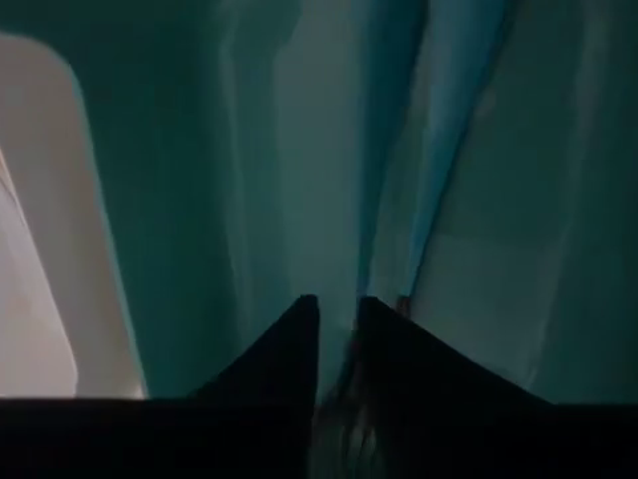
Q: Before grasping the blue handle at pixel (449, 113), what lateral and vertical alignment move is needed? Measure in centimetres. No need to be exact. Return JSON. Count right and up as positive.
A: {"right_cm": 3, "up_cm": 5}
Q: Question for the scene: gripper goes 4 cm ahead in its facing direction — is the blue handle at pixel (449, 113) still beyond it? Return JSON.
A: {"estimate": false}
